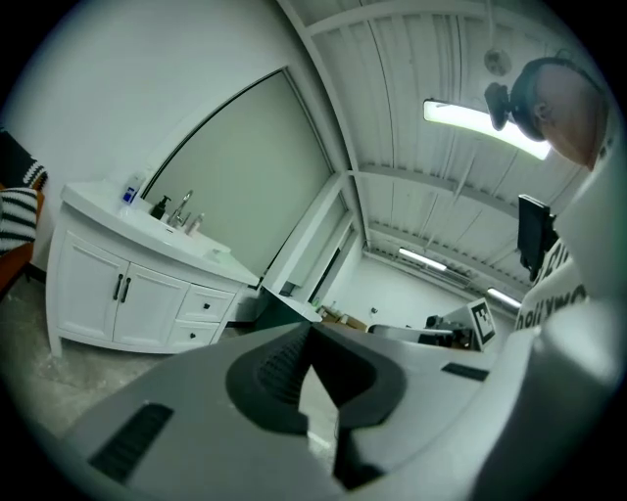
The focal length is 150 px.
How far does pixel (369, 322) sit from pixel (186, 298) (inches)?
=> That's roughly 162.1 in.
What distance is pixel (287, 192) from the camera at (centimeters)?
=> Around 143.3 cm.
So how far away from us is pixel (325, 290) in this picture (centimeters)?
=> Estimated at 302.7 cm.
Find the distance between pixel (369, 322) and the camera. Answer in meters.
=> About 3.582 m from the camera.
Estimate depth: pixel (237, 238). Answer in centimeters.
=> Looks like 120.6 cm.
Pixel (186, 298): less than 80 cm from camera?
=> Yes
